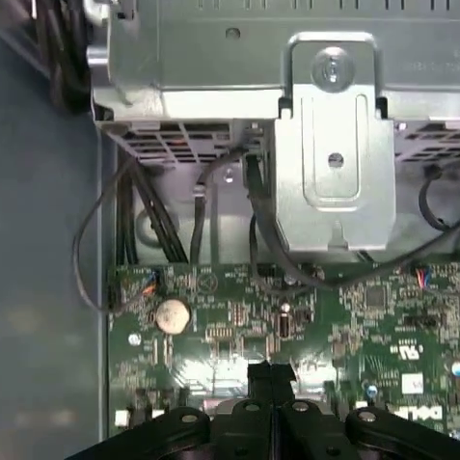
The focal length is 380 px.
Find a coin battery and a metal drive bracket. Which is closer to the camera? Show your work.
Coin battery: at (173, 316), depth ≈ 22.7 cm
Metal drive bracket: at (336, 142), depth ≈ 15.4 cm
Depths: 15.4 < 22.7
Closer to the camera: metal drive bracket
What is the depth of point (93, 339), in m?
0.216
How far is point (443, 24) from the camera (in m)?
0.156
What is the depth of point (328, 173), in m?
0.153
